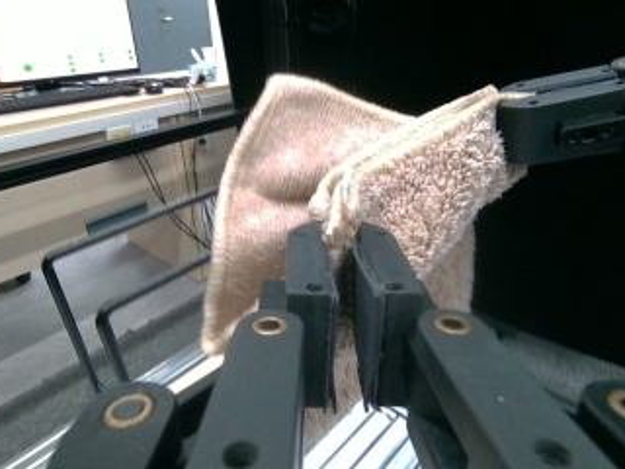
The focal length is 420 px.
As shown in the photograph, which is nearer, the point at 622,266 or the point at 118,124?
the point at 622,266

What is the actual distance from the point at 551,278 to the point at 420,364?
1.290 meters

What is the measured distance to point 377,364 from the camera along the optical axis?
7.8 cm

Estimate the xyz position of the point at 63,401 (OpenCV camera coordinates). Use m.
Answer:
(-0.710, 0.477, 1.164)

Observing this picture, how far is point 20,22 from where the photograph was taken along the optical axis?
122.0 cm

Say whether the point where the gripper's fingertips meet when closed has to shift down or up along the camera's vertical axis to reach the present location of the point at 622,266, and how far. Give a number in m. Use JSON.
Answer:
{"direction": "down", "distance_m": 0.071}

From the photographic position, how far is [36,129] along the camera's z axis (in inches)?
41.48

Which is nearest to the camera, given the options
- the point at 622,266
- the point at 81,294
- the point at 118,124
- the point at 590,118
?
the point at 590,118

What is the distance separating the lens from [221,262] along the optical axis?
97mm

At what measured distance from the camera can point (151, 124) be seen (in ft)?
4.248

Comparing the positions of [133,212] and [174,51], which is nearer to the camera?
[133,212]

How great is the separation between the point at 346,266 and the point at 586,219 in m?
1.156

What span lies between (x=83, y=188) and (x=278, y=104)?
1290 mm

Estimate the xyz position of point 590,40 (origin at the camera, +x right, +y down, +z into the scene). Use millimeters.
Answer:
(560, -392, 874)

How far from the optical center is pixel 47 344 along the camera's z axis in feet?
4.407

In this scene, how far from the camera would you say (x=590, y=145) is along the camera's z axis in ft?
0.493

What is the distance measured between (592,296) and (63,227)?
1480 mm

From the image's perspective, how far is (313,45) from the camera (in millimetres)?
1260

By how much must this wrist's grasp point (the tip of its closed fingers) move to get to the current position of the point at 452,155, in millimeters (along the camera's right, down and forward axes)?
(39, -31, 22)

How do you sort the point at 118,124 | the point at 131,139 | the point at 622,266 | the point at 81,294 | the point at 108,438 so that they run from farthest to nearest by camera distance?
the point at 81,294 > the point at 118,124 > the point at 622,266 > the point at 131,139 > the point at 108,438

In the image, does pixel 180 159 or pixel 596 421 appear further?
pixel 180 159

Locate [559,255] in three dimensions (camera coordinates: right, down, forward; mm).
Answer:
(648, 54, 1139)

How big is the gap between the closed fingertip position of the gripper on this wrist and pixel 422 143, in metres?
0.044

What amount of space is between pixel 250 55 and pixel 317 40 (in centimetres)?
20.5

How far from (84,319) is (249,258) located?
1.603 m

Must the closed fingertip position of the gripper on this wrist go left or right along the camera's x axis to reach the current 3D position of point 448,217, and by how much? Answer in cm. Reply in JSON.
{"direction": "right", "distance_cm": 3.9}

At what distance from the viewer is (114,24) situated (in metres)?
1.382
